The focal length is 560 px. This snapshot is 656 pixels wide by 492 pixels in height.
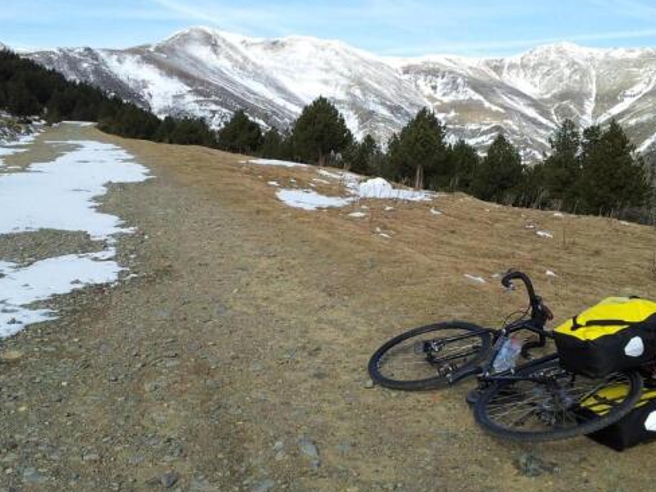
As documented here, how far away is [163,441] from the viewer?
4861 mm

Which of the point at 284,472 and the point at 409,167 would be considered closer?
the point at 284,472

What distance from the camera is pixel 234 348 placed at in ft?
22.5

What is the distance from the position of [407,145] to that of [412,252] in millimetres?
43259

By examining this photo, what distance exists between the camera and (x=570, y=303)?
9.39 metres

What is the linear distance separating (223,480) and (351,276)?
228 inches

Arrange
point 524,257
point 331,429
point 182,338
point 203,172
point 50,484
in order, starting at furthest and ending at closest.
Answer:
point 203,172, point 524,257, point 182,338, point 331,429, point 50,484

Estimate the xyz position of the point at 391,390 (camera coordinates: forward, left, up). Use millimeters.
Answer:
(5892, -668, -1513)

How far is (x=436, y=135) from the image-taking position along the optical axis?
53.5m

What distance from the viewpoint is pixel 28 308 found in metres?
7.86

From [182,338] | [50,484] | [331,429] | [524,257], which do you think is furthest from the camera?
[524,257]

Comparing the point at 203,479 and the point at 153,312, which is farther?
the point at 153,312

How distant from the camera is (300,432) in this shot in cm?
507

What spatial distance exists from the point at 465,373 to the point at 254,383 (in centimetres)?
220

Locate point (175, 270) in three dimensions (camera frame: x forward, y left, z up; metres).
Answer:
(9.96, 2.73, -0.44)

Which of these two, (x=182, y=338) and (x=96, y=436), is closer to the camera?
(x=96, y=436)

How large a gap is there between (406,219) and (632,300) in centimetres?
1270

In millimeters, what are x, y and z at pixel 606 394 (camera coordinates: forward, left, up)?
(4805, -2364, -1259)

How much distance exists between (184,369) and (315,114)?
50.9 metres

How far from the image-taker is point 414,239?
46.8 ft

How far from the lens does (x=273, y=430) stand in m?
5.08

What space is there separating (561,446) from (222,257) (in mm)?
7534

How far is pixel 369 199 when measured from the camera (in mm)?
21956
